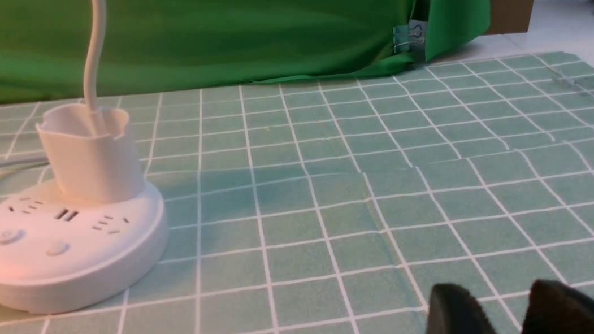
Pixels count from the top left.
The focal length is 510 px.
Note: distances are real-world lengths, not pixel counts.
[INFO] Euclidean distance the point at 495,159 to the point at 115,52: 43.4 cm
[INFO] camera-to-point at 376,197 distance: 42.6 cm
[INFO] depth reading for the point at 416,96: 59.4 cm
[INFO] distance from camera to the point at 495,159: 47.1 cm
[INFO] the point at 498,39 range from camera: 74.8 cm
